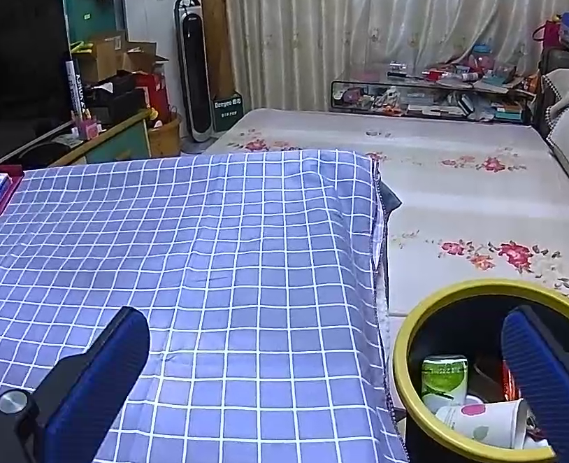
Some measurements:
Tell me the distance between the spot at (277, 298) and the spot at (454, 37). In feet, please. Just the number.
9.0

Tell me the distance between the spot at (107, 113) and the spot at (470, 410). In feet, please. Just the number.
7.1

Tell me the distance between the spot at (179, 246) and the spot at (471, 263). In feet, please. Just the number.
3.3

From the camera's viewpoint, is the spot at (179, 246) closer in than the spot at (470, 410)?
no

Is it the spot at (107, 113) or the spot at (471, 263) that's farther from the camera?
spot at (107, 113)

